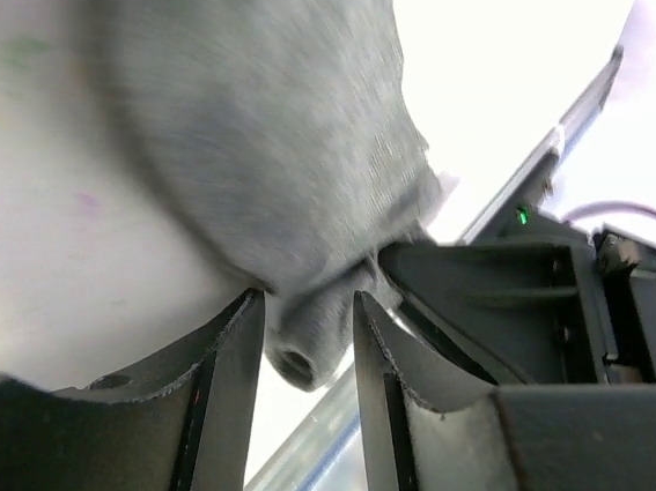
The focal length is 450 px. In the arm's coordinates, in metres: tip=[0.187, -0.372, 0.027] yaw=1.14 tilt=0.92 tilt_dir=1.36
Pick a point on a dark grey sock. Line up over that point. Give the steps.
Dark grey sock: pixel (249, 79)
Where the gripper would land: (289, 287)
Offset right in the image: about -0.006 m
Offset up in the image: about 0.072 m
Image right, in the arm's axes = (cos(yaw), sin(yaw)) = (cos(1.14), sin(1.14)) = (0.418, 0.909)
Image up, in the arm's axes = (-sin(yaw), cos(yaw)) = (-0.909, 0.418)
Move = offset right * image right + offset up * image up = -0.006 * (0.418, 0.909) + 0.072 * (-0.909, 0.418) = (-0.068, 0.025) m
Goal = tip + move = (0.187, -0.372) + (-0.068, 0.025) = (0.119, -0.347) m
Length of the move = sqrt((-0.068)^2 + 0.025^2) = 0.072 m
Lined up already (within 0.02 m)? 0.072 >= 0.02, so no
